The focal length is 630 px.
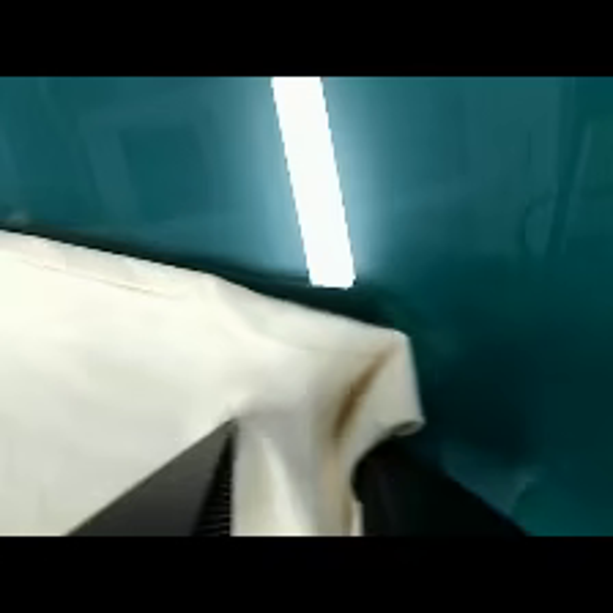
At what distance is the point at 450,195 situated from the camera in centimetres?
12.3

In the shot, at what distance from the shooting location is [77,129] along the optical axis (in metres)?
0.148

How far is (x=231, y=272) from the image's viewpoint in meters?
0.144

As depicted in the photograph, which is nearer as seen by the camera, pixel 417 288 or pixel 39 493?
pixel 417 288

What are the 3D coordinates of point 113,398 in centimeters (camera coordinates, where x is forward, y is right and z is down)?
(16.8, -4.1, 1.5)

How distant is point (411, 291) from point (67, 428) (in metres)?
0.105

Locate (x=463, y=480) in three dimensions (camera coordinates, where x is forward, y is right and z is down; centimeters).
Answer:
(14.7, 4.6, 3.3)

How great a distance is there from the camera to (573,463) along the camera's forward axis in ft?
0.454

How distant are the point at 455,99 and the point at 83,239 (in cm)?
9.2

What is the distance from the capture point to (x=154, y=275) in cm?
14.7

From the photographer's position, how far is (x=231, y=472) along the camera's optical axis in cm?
15.6

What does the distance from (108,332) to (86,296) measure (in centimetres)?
1.0

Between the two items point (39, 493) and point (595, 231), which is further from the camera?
point (39, 493)

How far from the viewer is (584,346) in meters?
0.126

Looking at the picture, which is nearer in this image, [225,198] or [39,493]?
[225,198]

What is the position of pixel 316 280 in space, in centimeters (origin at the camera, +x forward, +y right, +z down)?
(14.2, 1.1, -1.4)

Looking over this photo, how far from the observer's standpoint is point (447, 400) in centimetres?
14.2

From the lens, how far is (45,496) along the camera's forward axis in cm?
19.6

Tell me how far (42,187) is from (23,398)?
0.061 meters

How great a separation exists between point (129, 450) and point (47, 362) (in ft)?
0.108

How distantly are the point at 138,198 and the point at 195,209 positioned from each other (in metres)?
0.015
